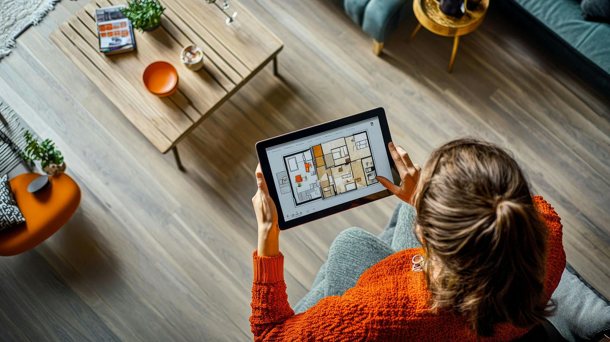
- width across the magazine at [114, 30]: 0.18 meters
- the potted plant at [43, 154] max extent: 0.26 meters
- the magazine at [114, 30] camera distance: 2.50 meters
